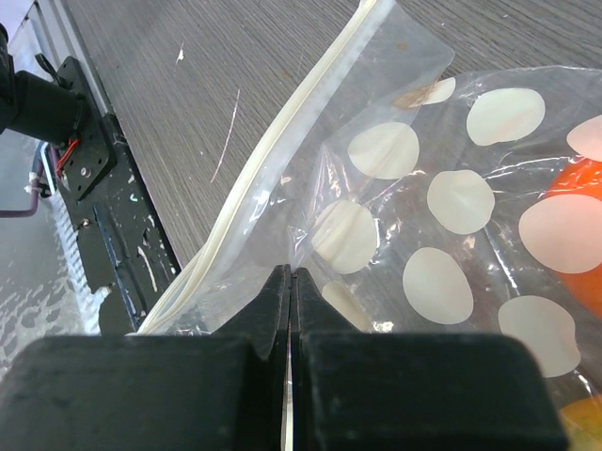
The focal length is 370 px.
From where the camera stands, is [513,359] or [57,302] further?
[57,302]

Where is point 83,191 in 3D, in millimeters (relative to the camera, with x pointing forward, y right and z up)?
(382, -222, 40)

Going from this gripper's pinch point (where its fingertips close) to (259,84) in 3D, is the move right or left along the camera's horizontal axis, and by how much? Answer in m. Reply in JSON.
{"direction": "left", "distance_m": 0.027}

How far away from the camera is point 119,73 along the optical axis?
1.320ft

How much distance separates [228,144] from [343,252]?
137 mm

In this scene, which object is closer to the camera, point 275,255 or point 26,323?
point 275,255

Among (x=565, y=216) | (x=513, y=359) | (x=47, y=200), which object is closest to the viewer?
(x=513, y=359)

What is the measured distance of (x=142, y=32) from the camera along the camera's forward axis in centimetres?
39.3

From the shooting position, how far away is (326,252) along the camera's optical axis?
227 mm

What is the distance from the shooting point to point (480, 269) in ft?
0.60

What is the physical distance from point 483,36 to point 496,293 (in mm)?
142

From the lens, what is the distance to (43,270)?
1.344ft

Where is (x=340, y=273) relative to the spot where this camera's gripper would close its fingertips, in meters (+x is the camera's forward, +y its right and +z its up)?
(0.074, 0.029, -0.009)

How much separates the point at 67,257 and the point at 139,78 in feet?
0.67

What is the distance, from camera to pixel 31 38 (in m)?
0.56

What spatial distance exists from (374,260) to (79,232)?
317 mm

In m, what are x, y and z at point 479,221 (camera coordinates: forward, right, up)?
(0.188, 0.094, 0.004)

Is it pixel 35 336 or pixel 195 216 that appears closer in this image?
pixel 195 216

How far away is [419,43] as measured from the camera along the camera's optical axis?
22.1 cm

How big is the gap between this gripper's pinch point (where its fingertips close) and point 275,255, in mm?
97

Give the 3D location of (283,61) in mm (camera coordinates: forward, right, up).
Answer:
(279, -9, 128)

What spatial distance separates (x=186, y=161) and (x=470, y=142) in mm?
224

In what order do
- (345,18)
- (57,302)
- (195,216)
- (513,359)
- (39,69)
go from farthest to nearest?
1. (39,69)
2. (57,302)
3. (195,216)
4. (345,18)
5. (513,359)

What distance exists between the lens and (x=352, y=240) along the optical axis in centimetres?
22.2

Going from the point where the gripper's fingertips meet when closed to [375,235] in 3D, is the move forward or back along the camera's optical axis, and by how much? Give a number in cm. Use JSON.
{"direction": "forward", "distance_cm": 6.8}

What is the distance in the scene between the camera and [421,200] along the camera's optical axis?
206 millimetres

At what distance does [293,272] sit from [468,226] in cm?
10.7
